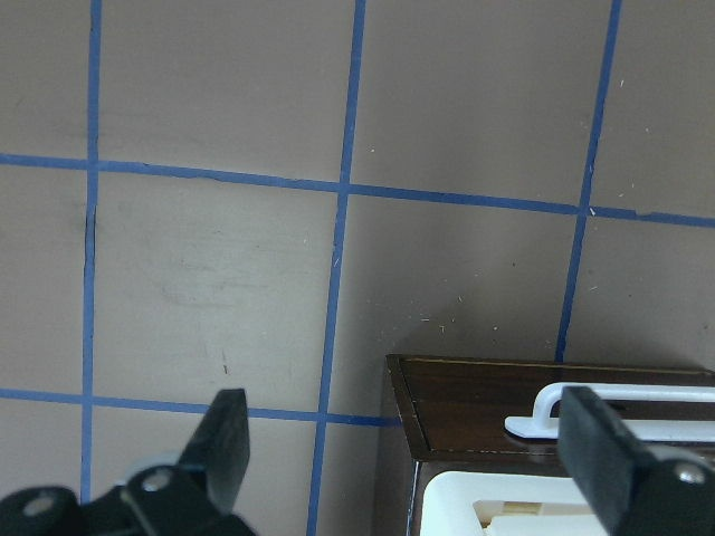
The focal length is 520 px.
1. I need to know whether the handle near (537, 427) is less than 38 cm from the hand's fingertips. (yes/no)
Yes
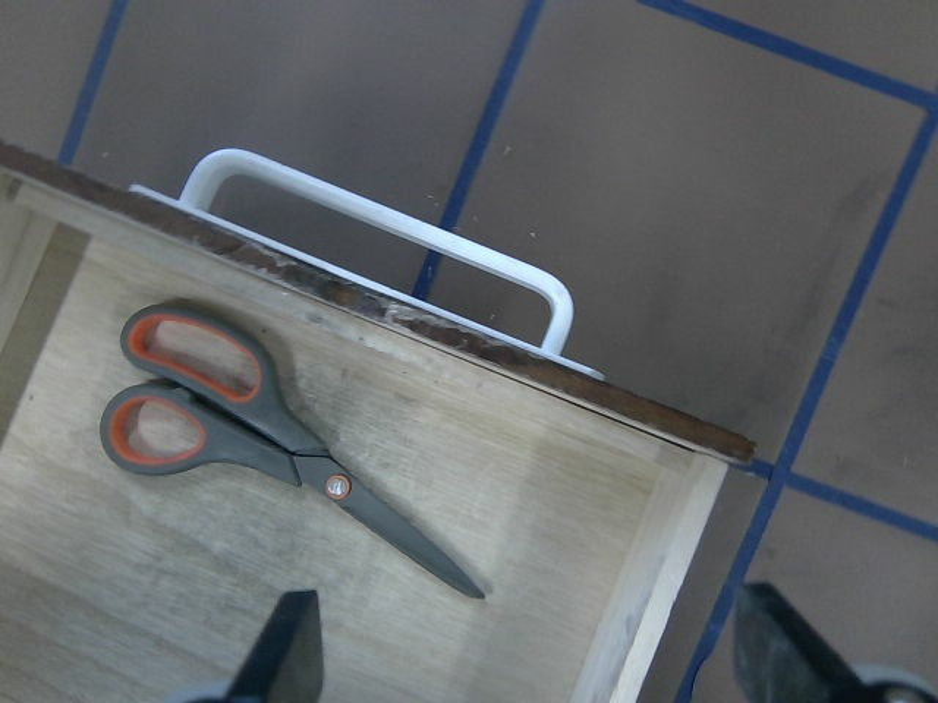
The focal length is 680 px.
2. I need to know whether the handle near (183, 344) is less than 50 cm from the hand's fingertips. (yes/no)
Yes
